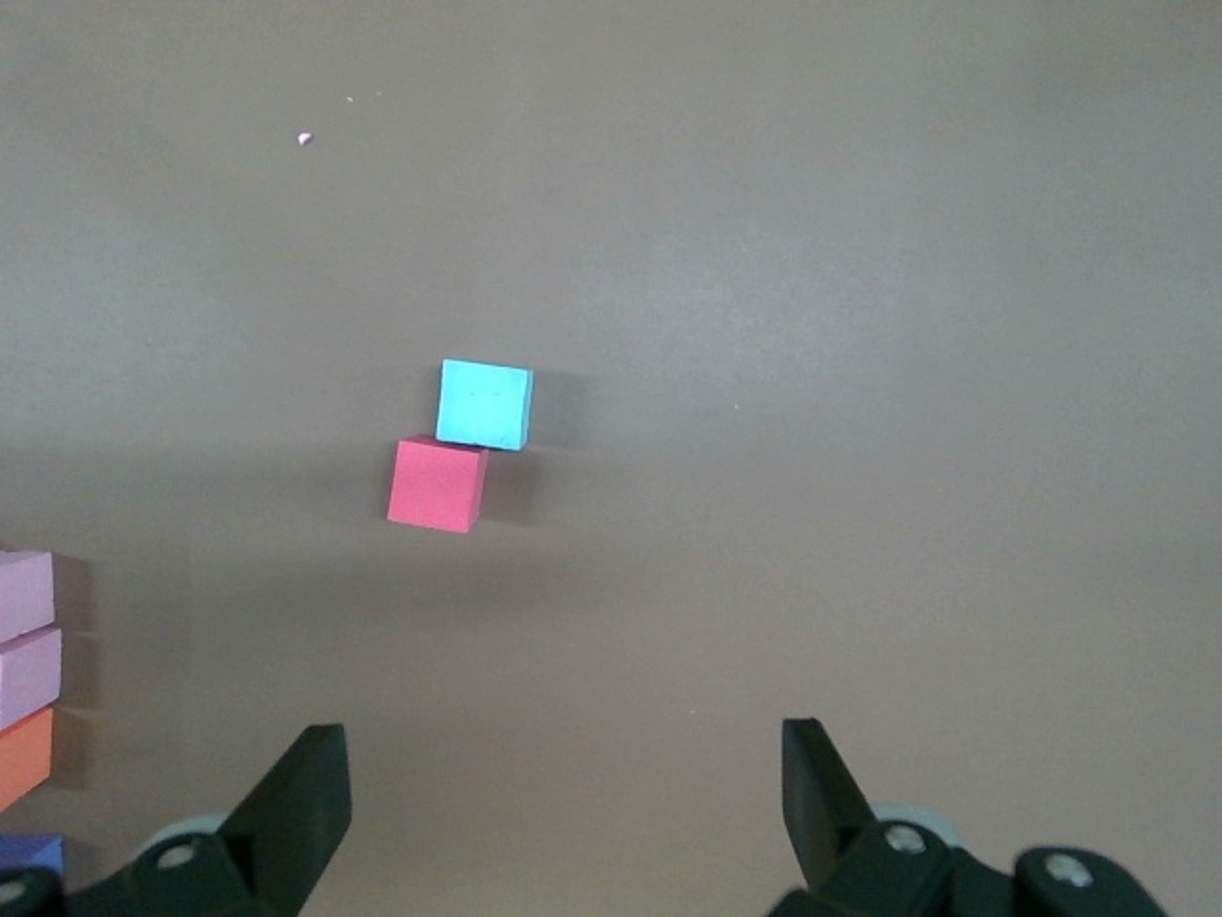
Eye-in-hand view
**Report the point-to-point distance between the pale pink block @ (31,658) and the orange cube @ (31,759).
[a] 0.090 metres [b] 0.177 metres [c] 0.345 metres**
a

**The red block @ (440,476): how wide?
[a] 0.065 metres [b] 0.105 metres**
a

**Looking at this photo, what's the depth of the red block @ (440,476)?
[a] 1.845 metres [b] 0.994 metres [c] 0.536 metres**
c

**The light blue block @ (485,400) — how wide is it in reality?
[a] 0.136 metres [b] 0.063 metres**
b

**How far does the orange cube lie from the point of view of this shot?
[a] 0.592 metres [b] 0.972 metres [c] 0.360 metres [d] 1.596 metres**
a

